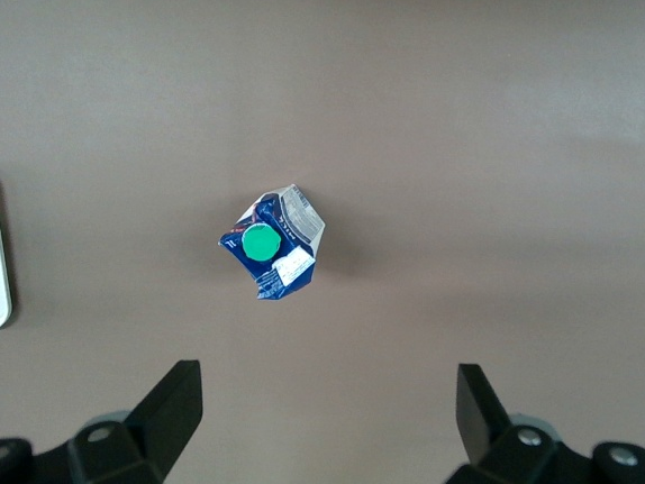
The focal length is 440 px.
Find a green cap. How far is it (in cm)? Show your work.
Position in the image: (261, 239)
Opposite edges: (246, 229), (273, 256)
Span in the image = sqrt((273 - 246)**2 + (256 - 229)**2) = 38 px
Real span ~ 3.4 cm
Distance = focal length * real span / span in the image = 440 * 3.4 / 38 = 39.4 cm
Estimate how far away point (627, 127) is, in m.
0.579
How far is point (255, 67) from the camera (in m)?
0.543
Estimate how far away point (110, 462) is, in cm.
9.6
